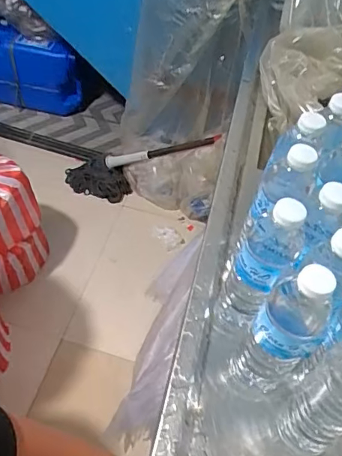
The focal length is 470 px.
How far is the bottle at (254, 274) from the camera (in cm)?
53.6
